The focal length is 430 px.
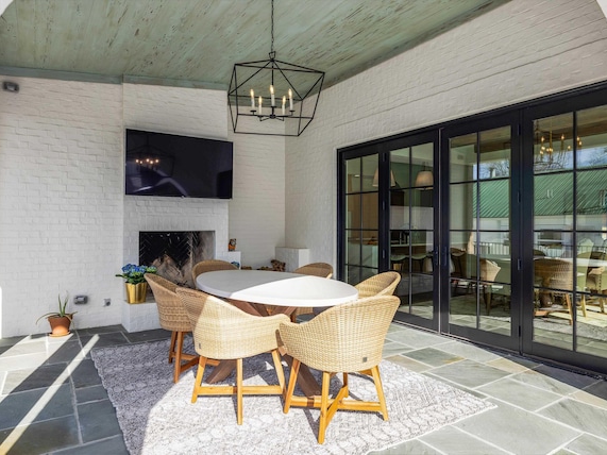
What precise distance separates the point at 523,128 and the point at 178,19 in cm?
319

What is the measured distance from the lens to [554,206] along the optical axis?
11.6ft

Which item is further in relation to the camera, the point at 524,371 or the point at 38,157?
the point at 38,157

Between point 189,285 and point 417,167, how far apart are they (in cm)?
320

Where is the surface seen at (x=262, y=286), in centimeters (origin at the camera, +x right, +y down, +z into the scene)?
(-30, 43, 310)

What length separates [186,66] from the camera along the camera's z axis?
4.93 m

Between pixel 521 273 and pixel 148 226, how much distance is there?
4.05 m

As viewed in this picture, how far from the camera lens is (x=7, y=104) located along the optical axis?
14.9 feet

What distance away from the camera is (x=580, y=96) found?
3342mm

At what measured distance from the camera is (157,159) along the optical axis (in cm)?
502

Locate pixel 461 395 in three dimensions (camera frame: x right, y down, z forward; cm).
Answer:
(108, 115, 290)

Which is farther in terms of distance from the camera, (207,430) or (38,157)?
(38,157)

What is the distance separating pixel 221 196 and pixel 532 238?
359 cm

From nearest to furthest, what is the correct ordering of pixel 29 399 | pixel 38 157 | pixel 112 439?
pixel 112 439 < pixel 29 399 < pixel 38 157

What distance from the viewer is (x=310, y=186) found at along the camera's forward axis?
20.6 feet

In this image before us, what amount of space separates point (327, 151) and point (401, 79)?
1508mm

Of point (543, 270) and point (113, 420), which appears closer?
point (113, 420)

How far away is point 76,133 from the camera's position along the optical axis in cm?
488

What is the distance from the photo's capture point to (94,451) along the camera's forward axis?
7.34ft

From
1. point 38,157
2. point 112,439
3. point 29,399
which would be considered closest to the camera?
point 112,439

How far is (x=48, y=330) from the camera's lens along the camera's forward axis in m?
4.71

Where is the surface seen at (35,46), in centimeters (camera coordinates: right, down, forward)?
(-258, -174, 412)

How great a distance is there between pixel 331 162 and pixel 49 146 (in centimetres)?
339
